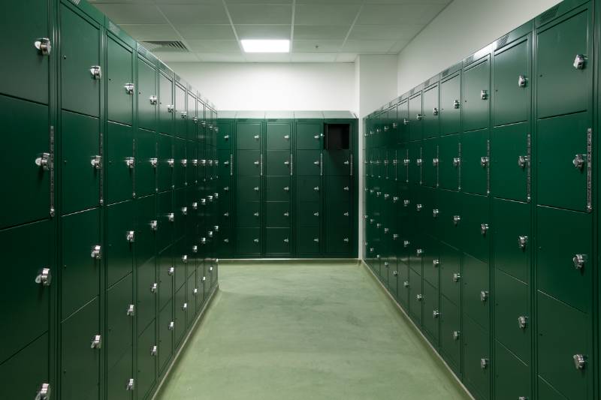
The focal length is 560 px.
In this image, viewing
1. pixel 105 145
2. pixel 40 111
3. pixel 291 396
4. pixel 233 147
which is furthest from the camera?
pixel 233 147

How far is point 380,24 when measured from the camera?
6.53 meters

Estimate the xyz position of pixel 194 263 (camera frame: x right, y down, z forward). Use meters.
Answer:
(-0.96, 0.58, 5.05)

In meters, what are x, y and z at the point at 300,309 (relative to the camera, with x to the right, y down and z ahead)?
(0.00, 1.18, 5.99)

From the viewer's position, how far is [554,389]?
232 centimetres

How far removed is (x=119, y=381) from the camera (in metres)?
2.77

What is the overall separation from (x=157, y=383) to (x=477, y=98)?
8.73ft

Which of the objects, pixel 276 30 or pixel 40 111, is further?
pixel 276 30

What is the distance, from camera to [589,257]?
203 cm

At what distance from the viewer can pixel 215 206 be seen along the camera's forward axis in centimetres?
643

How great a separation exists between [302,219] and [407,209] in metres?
3.41

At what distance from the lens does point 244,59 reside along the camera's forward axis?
8664mm

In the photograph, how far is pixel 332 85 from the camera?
29.6 ft

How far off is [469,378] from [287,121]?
18.3 feet

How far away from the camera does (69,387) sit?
2092 mm

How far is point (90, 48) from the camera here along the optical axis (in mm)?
2297

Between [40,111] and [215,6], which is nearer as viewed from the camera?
[40,111]

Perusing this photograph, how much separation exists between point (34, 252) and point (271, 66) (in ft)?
24.8

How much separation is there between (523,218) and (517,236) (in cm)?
11

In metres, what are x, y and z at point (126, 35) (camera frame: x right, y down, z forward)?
(-0.88, -0.83, 2.83)

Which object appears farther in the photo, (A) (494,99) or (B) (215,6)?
(B) (215,6)

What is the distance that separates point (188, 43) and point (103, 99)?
5.30 meters

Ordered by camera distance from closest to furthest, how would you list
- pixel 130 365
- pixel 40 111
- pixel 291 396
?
1. pixel 40 111
2. pixel 130 365
3. pixel 291 396
